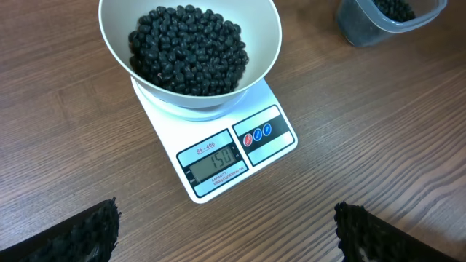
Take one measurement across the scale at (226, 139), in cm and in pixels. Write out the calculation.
True size ≈ 15.0 cm
Opposite edges: (162, 144), (269, 87)
Size in pixels = sqrt((269 - 162)^2 + (144 - 87)^2) = 121 px
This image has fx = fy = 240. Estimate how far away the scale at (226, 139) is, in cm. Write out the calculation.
Depth = focal length * true size / size in pixels = 240 * 15.0 / 121 = 29.8 cm
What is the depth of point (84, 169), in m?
0.25
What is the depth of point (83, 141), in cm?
26.1
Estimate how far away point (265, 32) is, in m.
0.26
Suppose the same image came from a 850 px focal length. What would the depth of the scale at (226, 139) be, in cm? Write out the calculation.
Depth = focal length * true size / size in pixels = 850 * 15.0 / 121 = 105.4 cm
